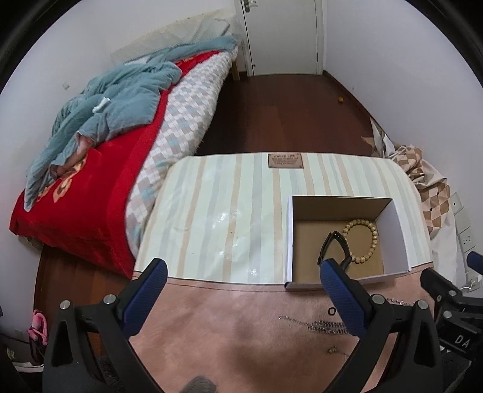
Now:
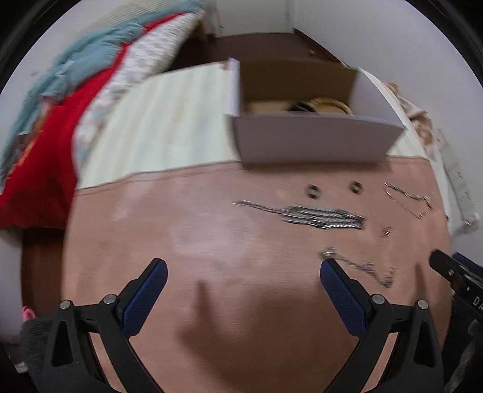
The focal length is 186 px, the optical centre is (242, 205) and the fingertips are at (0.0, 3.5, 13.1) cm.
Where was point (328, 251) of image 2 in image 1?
[333, 348]
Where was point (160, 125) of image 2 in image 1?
[215, 231]
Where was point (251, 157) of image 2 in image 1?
[293, 288]
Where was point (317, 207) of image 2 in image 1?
[332, 321]
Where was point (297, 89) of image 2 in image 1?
[336, 214]
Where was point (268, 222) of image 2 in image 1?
[298, 330]
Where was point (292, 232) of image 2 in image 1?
[312, 337]
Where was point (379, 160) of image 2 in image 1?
[386, 281]
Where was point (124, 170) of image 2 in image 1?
[184, 272]
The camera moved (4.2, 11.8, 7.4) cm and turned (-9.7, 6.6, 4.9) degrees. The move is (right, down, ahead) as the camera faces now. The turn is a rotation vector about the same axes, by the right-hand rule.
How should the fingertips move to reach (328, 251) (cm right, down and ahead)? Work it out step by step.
Same point in image 1: (333, 348)
Lens distortion: too large to triangulate
Estimated depth ~ 15.7 cm
Right of the camera ~ 8.0 cm
Down from the camera ~ 4.3 cm
Offset = (right, down, depth) - fingertips = (8.0, 4.3, 15.7) - (0.0, 3.5, 13.1) = (8.0, 0.8, 2.6) cm
Between the fingers? no
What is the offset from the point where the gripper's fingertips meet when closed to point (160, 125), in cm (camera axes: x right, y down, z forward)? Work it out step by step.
Same point in image 1: (215, 231)
Lens distortion: too large to triangulate
Estimated depth ~ 24.0 cm
Right of the camera ~ -12.4 cm
Down from the camera ~ -12.1 cm
Offset = (right, down, depth) - fingertips = (-12.4, -12.1, 24.0) - (0.0, 3.5, 13.1) = (-12.4, -15.6, 10.9) cm
Between the fingers? no
